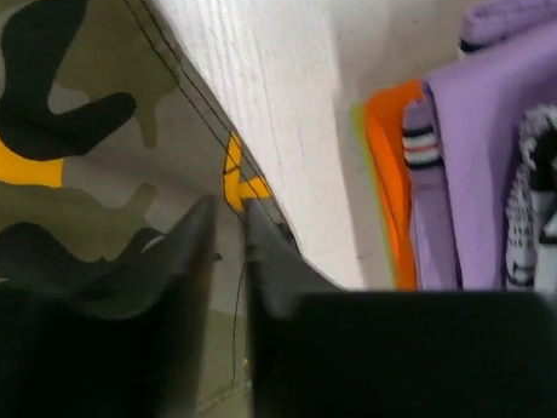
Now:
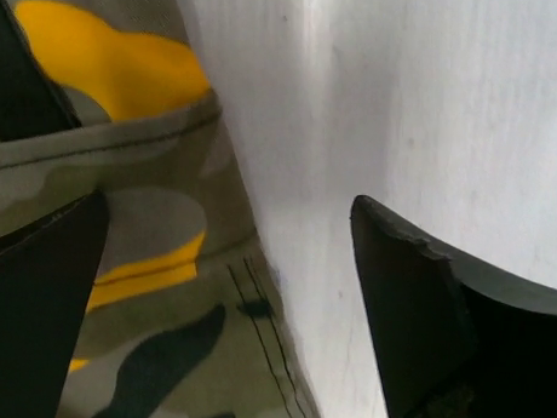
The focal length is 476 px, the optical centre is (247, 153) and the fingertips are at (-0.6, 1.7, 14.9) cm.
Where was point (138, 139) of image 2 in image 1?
out of view
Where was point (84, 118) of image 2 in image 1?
out of view
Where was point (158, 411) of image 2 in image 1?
[54, 87]
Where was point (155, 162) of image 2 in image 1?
out of view
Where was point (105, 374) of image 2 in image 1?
out of view
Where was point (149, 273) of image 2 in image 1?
out of view
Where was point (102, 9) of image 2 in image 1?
out of view
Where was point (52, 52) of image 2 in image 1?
out of view
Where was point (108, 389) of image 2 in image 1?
out of view
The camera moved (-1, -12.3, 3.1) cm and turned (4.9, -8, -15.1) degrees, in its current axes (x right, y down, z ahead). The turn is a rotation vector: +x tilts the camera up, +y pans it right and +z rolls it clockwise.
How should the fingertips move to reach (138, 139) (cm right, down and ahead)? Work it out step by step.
Match in image 1: out of view, so can't triangulate
Depth ≈ 14.2 cm
Right of the camera = (x - centre x) · depth / focal length = (138 - 247) · 14.2 / 476 = -3.3 cm
Down from the camera = (y - centre y) · depth / focal length = (139 - 153) · 14.2 / 476 = -0.4 cm
From the fingertips = (right, down, depth) - fingertips = (-3.3, -0.4, 14.2) - (-0.6, 1.7, 14.9) = (-2.7, -2.1, -0.7) cm
Would the fingertips close on that exact spot? no
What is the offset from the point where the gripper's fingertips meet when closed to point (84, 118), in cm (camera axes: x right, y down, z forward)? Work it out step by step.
Match in image 1: out of view, so can't triangulate
Depth ≈ 13.7 cm
Right of the camera = (x - centre x) · depth / focal length = (84 - 247) · 13.7 / 476 = -4.7 cm
Down from the camera = (y - centre y) · depth / focal length = (118 - 153) · 13.7 / 476 = -1.0 cm
From the fingertips = (right, down, depth) - fingertips = (-4.7, -1.0, 13.7) - (-0.6, 1.7, 14.9) = (-4.1, -2.7, -1.2) cm
Would the fingertips close on that exact spot? no
